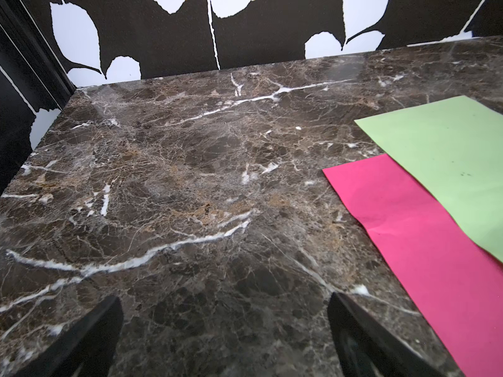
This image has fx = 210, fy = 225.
- How should I move — left/right, up/down — so the gripper aims at the top green sheet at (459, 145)? Report lengths in inches. No need to be exact.
= right 10, up 1
- How much farther forward along the gripper's pointing direction is the top green sheet than the fingertips? Report lengths in inches. No need to be exact. Number only.
= 6
